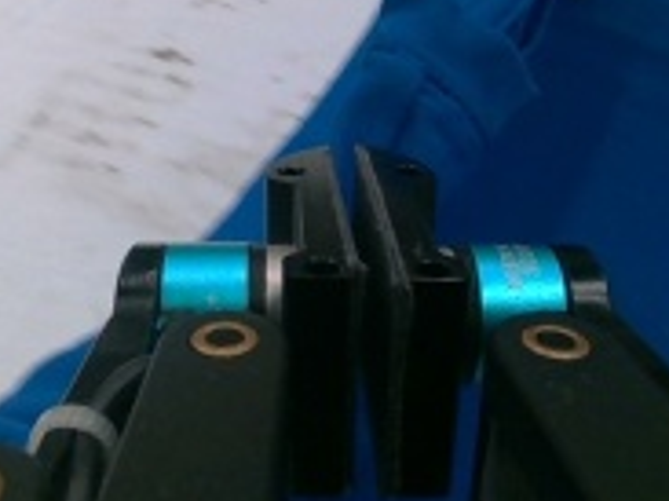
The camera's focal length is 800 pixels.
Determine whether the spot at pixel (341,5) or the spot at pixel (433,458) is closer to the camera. spot at pixel (433,458)
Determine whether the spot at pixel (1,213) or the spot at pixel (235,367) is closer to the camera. spot at pixel (235,367)
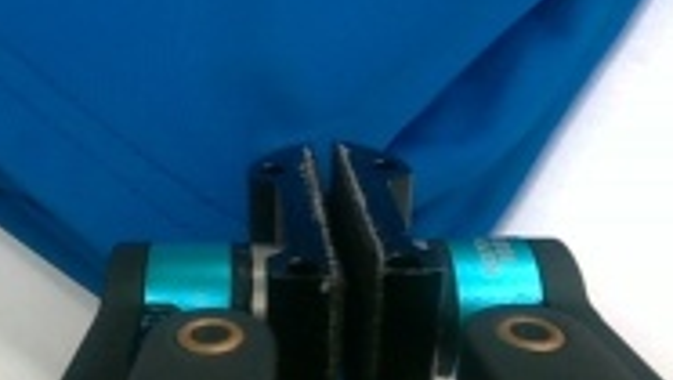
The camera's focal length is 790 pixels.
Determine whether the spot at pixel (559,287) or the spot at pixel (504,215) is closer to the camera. spot at pixel (559,287)
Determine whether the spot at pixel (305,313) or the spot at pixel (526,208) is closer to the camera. spot at pixel (305,313)
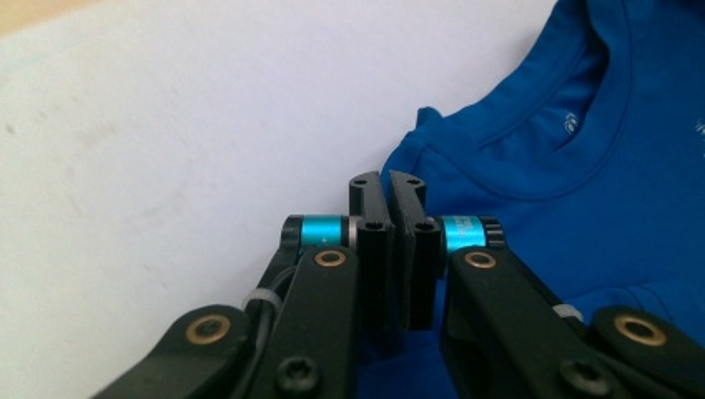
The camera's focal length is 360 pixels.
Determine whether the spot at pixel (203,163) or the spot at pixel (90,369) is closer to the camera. spot at pixel (90,369)
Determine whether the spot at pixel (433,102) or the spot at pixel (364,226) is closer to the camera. spot at pixel (364,226)
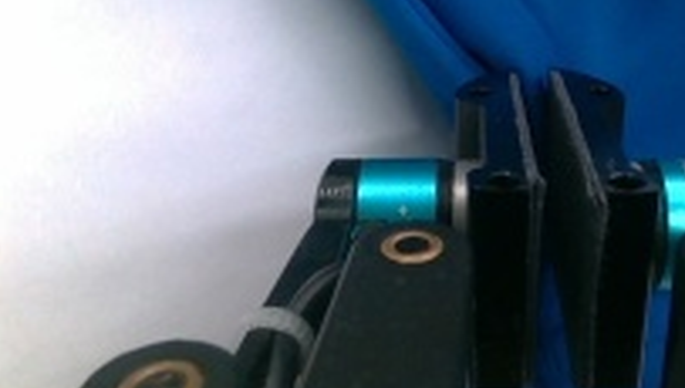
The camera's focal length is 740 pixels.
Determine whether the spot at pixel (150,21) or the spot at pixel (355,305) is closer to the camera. spot at pixel (355,305)
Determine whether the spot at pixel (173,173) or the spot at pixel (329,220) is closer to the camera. spot at pixel (329,220)
